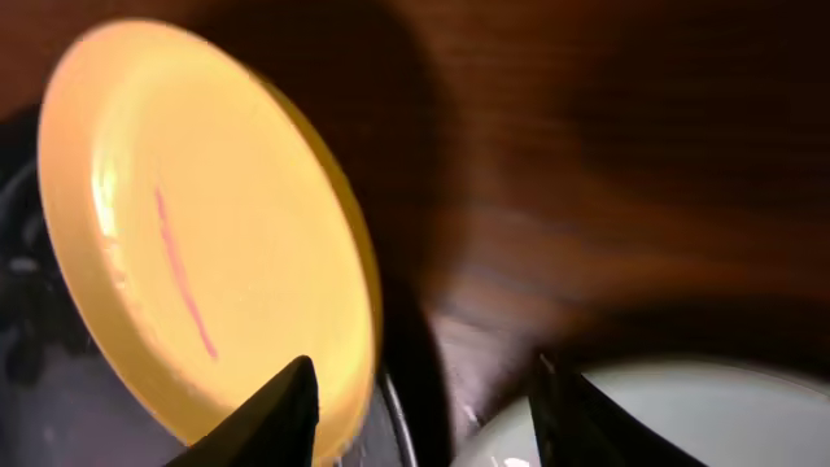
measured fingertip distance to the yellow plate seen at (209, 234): 5.7 in
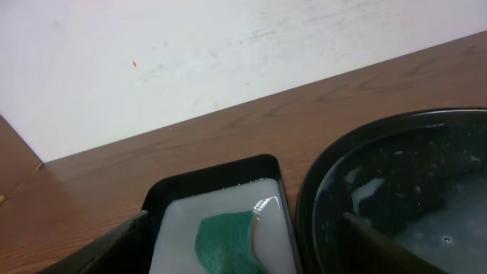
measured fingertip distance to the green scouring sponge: 7.1 in
